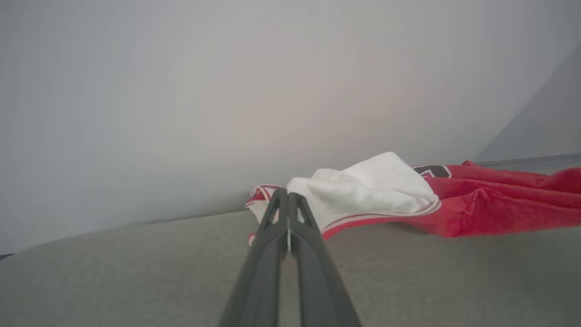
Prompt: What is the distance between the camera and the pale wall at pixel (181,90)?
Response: Approximately 28.3 cm.

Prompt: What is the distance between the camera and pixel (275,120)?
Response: Approximately 34.5 cm.

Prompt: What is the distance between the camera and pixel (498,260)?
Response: Approximately 23.0 cm.

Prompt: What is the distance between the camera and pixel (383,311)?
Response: Approximately 19.6 cm.

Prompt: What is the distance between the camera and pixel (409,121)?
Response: Approximately 38.6 cm.

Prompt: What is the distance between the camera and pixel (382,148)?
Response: Approximately 43.2 cm.

